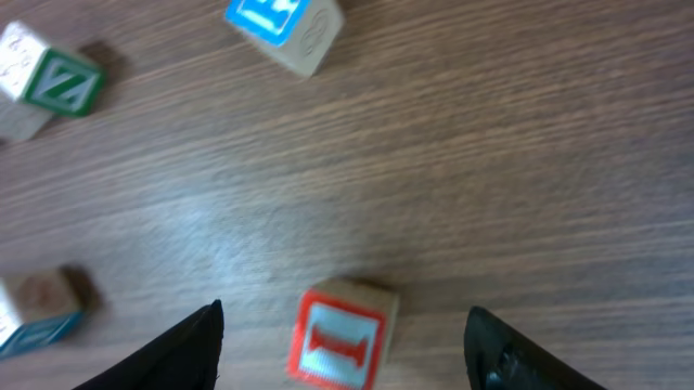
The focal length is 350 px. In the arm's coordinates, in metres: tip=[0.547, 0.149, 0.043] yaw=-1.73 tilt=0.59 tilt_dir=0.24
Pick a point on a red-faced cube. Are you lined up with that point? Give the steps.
Red-faced cube: at (348, 309)
Where the gripper would land: (358, 308)
Gap right in the image: about -0.003 m
Gap up in the image: about 0.000 m
Image right, in the arm's axes = (cos(yaw), sin(yaw)) = (cos(-1.73), sin(-1.73)) = (-0.159, -0.987)
Image up, in the arm's axes = (-sin(yaw), cos(yaw)) = (0.987, -0.159)
Move = gap right * image right + gap up * image up = -0.003 * (-0.159, -0.987) + 0.000 * (0.987, -0.159) = (0.000, 0.003) m
New position = tip + move = (0.547, 0.149) + (0.000, 0.003) = (0.547, 0.152) m
Length of the move = sqrt(0.000^2 + 0.003^2) = 0.003 m
Lined up (within 0.02 m)? 0.003 < 0.02, so yes
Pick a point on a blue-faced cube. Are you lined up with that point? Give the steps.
Blue-faced cube: at (39, 301)
Where the gripper would land: (358, 308)
Gap right in the image: about -0.158 m
Gap up in the image: about -0.010 m
Image right, in the arm's axes = (cos(yaw), sin(yaw)) = (cos(-1.73), sin(-1.73)) = (-0.159, -0.987)
Image up, in the arm's axes = (-sin(yaw), cos(yaw)) = (0.987, -0.159)
Move = gap right * image right + gap up * image up = -0.158 * (-0.159, -0.987) + (-0.010) * (0.987, -0.159) = (0.015, 0.158) m
New position = tip + move = (0.547, 0.149) + (0.015, 0.158) = (0.562, 0.307) m
Length of the move = sqrt(0.015^2 + 0.158^2) = 0.159 m
Lined up (within 0.02 m)? 0.159 >= 0.02, so no
